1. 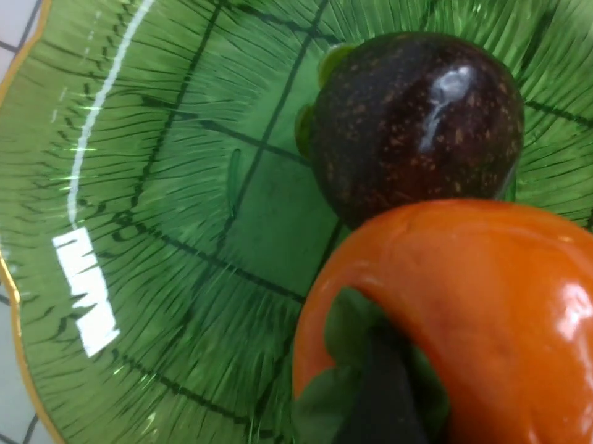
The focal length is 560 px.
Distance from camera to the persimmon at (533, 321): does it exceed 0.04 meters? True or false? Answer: true
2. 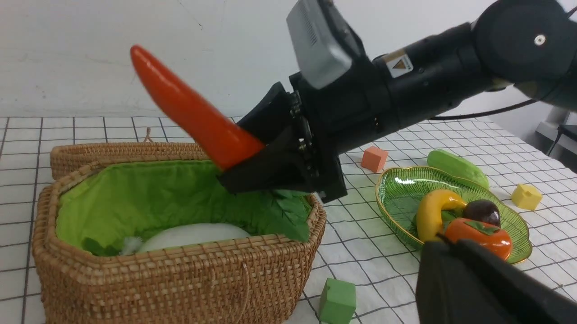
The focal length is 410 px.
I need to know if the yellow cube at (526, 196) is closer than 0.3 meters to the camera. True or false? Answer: false
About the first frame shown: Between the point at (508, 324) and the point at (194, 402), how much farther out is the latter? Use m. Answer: 0.114 meters behind.
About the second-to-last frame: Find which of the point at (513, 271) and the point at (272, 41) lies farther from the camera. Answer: The point at (272, 41) is the farther one.
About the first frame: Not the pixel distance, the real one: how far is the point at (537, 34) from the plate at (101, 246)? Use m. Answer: Close to 0.177 meters.
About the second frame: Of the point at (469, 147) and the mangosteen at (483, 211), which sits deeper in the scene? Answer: The point at (469, 147) is further.
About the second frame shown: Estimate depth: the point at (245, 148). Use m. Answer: I'd estimate 0.309 meters.
